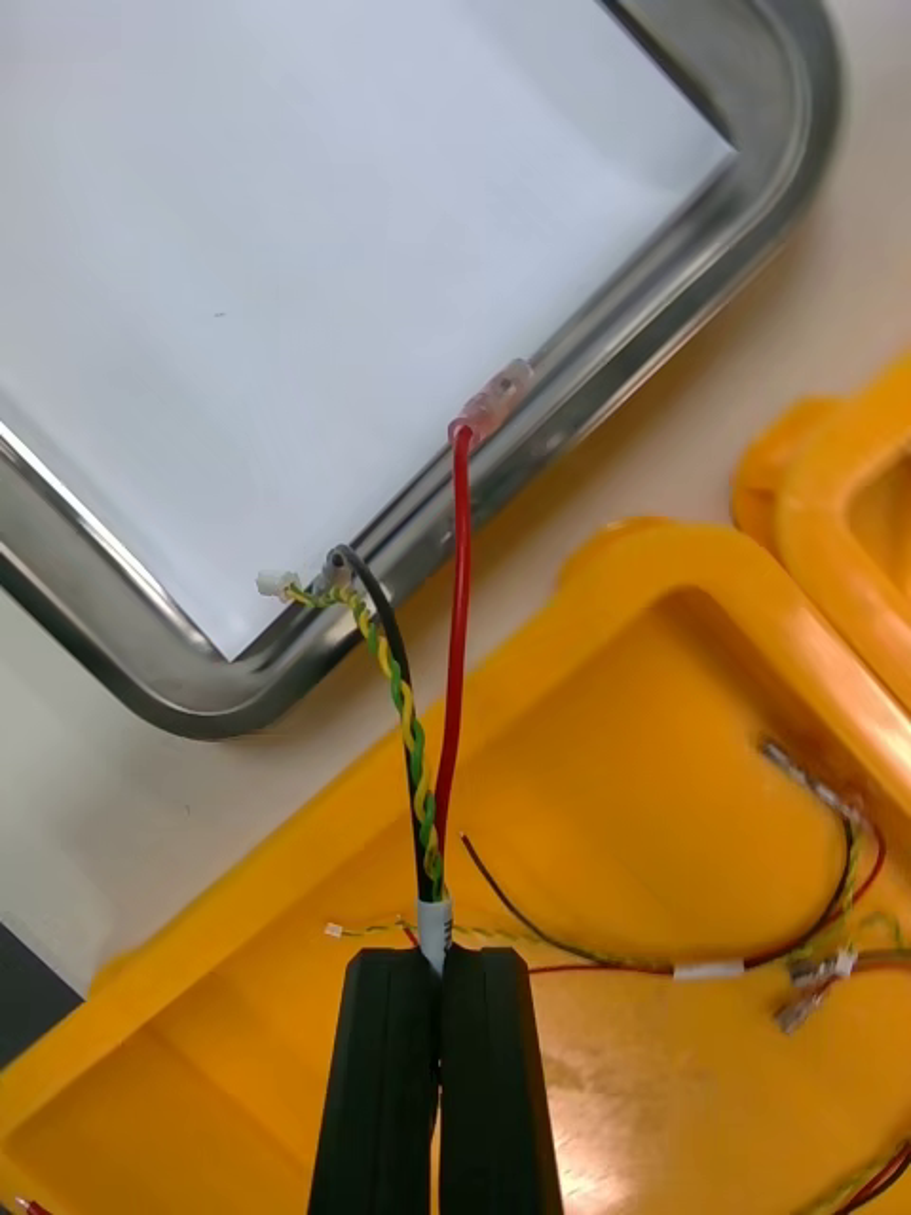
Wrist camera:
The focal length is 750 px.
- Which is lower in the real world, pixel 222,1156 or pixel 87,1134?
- pixel 222,1156
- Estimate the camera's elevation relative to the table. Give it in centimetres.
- about 23.7 centimetres
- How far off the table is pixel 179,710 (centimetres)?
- about 3.3 centimetres
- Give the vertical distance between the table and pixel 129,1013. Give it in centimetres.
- about 6.7 centimetres
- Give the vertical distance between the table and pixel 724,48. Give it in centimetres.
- about 1.9 centimetres
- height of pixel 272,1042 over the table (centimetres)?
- about 0.0 centimetres
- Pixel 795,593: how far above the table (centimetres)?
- about 6.6 centimetres
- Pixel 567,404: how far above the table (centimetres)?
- about 3.5 centimetres
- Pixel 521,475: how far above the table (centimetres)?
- about 3.4 centimetres
